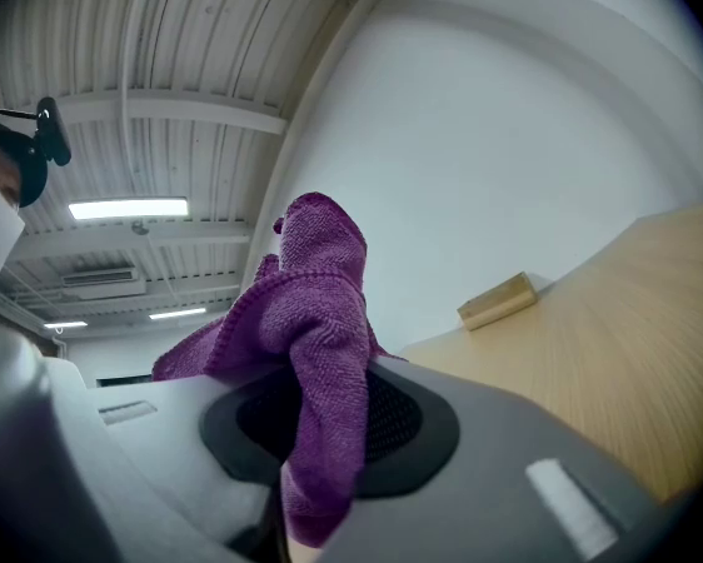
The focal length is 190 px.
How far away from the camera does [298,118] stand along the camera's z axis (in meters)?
1.143

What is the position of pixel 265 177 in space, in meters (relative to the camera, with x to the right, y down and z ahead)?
(-0.916, -1.115, 1.743)

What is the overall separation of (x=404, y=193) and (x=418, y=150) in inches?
7.64

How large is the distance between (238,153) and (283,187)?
621 mm

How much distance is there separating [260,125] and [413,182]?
1.349 m

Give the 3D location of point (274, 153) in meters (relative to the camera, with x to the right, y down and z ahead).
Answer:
(-0.709, -1.188, 1.455)

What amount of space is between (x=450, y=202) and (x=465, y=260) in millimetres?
225

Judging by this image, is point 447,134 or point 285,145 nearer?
point 447,134

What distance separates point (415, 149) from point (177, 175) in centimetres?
220.9

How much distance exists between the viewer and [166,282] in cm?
247.9

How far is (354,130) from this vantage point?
0.903m

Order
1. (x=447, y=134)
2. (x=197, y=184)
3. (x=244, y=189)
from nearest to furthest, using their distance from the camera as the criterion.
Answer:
1. (x=447, y=134)
2. (x=197, y=184)
3. (x=244, y=189)

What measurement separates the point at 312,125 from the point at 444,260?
4.543 ft

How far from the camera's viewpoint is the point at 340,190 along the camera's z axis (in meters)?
1.076

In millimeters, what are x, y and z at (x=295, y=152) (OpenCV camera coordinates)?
(-480, -1132, 1403)

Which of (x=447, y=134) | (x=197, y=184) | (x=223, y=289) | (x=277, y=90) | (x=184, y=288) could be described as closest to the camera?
(x=447, y=134)

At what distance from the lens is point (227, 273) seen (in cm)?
332.2

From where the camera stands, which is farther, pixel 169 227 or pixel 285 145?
pixel 169 227

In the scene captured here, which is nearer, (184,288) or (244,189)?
(244,189)

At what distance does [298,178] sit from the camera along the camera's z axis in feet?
4.705

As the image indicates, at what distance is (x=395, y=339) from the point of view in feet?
3.066

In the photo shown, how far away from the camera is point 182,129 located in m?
0.973

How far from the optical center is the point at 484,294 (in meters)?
0.510
